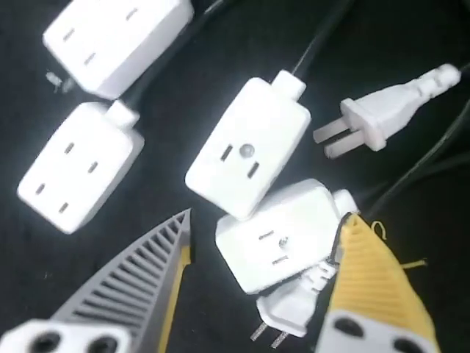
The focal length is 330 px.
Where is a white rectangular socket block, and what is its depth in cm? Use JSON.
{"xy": [289, 234], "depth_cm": 12.6}
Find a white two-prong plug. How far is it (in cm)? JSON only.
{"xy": [372, 118], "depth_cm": 11.2}
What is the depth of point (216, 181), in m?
0.12
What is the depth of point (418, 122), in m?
0.13
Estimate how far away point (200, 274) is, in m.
0.16
